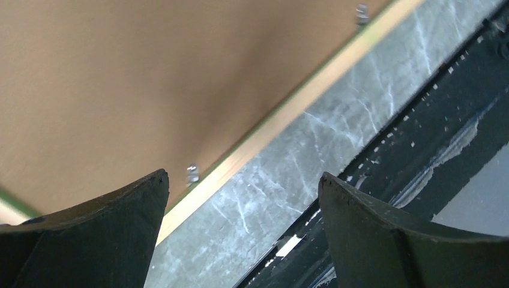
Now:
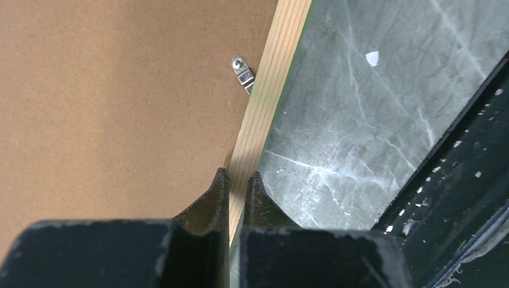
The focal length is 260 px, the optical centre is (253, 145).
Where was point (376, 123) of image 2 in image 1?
[360, 88]
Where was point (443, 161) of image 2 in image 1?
[395, 129]
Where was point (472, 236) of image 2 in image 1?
[400, 192]
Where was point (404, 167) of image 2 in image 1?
[370, 128]
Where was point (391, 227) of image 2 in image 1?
[351, 177]
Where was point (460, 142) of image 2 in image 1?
[407, 117]
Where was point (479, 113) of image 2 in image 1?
[422, 98]
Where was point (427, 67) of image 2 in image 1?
[401, 55]
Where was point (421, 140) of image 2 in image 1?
[385, 110]
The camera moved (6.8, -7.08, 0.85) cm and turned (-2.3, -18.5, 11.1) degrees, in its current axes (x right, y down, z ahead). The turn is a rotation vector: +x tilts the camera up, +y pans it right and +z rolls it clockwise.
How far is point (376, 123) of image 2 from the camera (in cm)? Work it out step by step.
In image 1: (360, 88)
Lens distortion: small
Without the rotation = (360, 88) rotated by (2.3, 18.5, -11.1) degrees = (461, 30)
Parallax in y = 30 - 123 = -93 px
Pixels from centre = 30 - 145 = -115 px
Depth = (focal length × move down - pixels from centre × move ahead) / parallax = (260 × (-7.08) - (-115) × 0.85) / (-93) = (-1840.8 - (-97.75)) / (-93) = -1743.05 / (-93) = 18.7 cm
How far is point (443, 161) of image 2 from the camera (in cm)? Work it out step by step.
In image 1: (395, 129)
Lens distortion: small
Without the rotation = (395, 129) rotated by (2.3, 18.5, -11.1) degrees = (525, 68)
Parallax in y = 68 - 161 = -93 px
Pixels from centre = 68 - 145 = -77 px
Depth = (focal length × move down - pixels from centre × move ahead) / parallax = (260 × (-7.08) - (-77) × 0.85) / (-93) = (-1840.8 - (-65.45)) / (-93) = -1775.35 / (-93) = 19.1 cm
